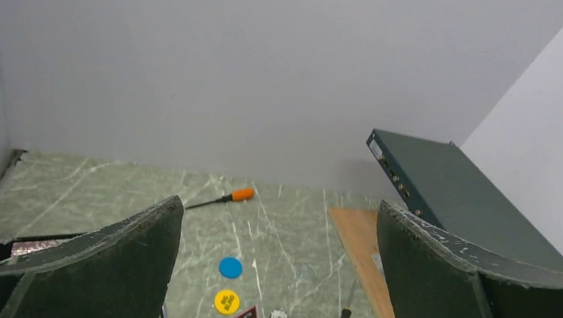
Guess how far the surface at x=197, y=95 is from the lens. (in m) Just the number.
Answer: 0.759
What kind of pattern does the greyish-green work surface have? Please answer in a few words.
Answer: Marbled, with pale veins
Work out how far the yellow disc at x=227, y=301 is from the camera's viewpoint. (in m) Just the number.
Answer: 0.639
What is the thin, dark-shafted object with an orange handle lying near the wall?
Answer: It appears to be a hand tool resembling a screwdriver.
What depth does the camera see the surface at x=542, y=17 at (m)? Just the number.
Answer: 0.797
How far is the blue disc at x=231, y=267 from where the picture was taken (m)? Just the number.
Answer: 0.701
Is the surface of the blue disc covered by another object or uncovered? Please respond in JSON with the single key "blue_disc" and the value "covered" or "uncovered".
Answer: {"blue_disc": "uncovered"}
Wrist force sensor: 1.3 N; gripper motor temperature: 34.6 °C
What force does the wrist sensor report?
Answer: The wrist sensor reports a force of 1.3 N.
